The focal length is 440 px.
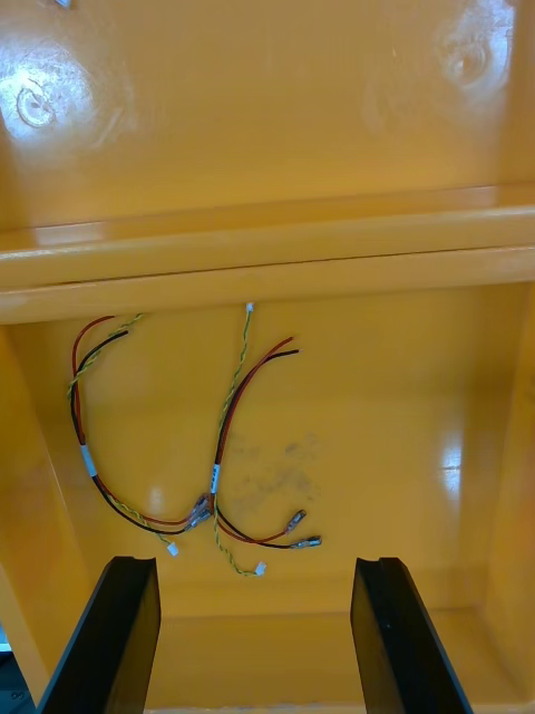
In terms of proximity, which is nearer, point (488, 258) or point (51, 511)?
point (488, 258)

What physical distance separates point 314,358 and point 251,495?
0.107 meters

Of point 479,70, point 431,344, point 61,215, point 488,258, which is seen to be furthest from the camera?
point 431,344

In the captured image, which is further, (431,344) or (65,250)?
(431,344)

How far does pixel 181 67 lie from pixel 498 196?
0.524 feet

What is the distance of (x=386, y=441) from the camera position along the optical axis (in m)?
0.281

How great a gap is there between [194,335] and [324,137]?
4.91 inches

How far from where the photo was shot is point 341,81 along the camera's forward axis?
20.6cm

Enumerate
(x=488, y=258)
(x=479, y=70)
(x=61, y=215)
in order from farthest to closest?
(x=61, y=215)
(x=479, y=70)
(x=488, y=258)

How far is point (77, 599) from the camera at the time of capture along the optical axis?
318mm

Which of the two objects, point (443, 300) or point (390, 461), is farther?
point (390, 461)

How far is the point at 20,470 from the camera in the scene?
10.38 inches

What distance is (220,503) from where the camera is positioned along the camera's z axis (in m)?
0.301

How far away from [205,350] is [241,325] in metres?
0.026

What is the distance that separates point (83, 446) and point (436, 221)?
240 mm

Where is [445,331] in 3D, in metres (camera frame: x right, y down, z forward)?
(0.108, -0.014, 0.253)

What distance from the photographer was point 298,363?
0.262 m

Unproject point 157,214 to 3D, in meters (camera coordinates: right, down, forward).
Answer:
(-0.053, -0.075, 0.231)

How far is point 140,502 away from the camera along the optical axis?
0.302 metres

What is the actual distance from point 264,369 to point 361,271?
0.104m

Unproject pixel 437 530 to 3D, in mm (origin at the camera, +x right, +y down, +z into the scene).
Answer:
(127, 123, 308)

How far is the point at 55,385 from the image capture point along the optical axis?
0.270 meters

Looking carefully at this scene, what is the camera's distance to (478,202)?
0.189 m
